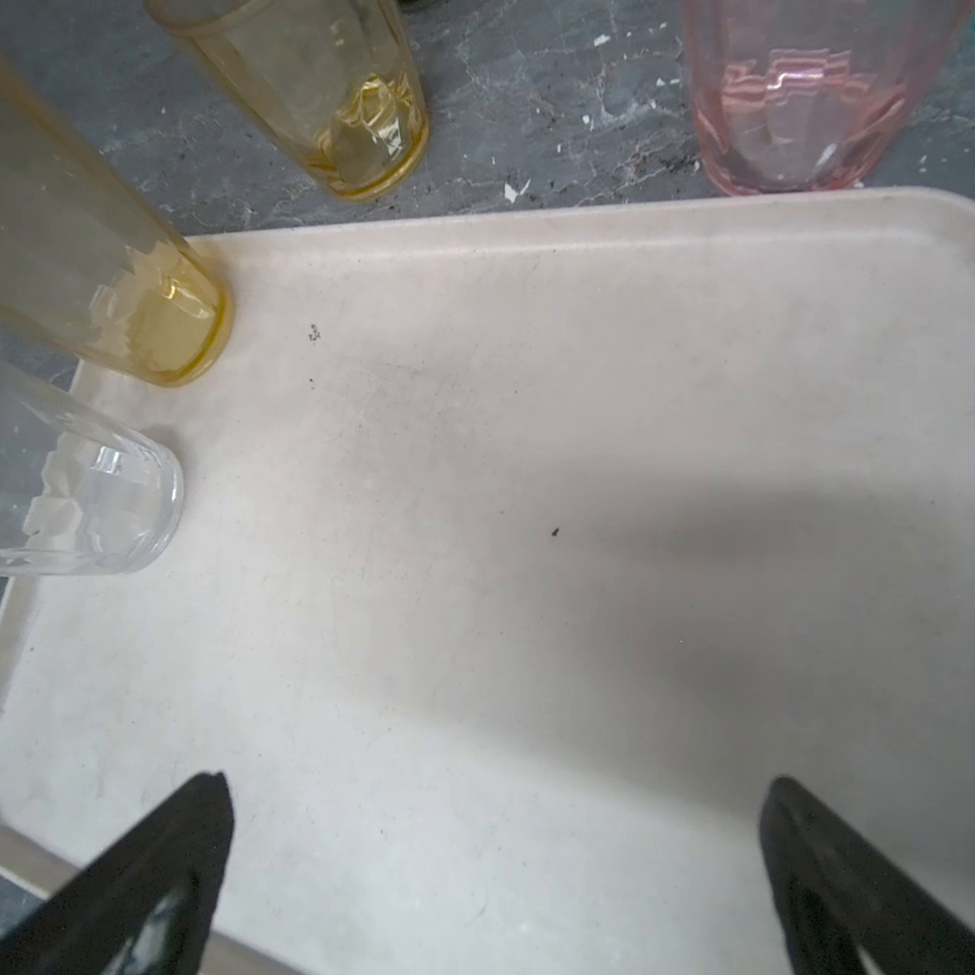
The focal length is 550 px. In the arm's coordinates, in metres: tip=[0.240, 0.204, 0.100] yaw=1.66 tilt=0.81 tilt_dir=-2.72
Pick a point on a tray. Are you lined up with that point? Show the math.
Tray: at (606, 546)
Spot straight below the gripper: (576, 737)
Gap right in the picture ≈ 0.012 m
Gap up in the picture ≈ 0.056 m
Picture right, in the arm's axes = (cos(yaw), sin(yaw)) = (cos(1.66), sin(1.66)) = (-0.089, 0.996)
Picture up, in the arm's axes = (-sin(yaw), cos(yaw)) = (-0.996, -0.089)
Move = gap right × picture right + gap up × picture up = 0.012 × (-0.089, 0.996) + 0.056 × (-0.996, -0.089) = (-0.057, 0.007) m
Target = tip + move = (0.240, 0.204) + (-0.057, 0.007) = (0.183, 0.211) m
Length of the move = √((-0.057)² + 0.007²) = 0.057 m
Lined up (within 0.02 m)? 0.057 ≥ 0.02, so no
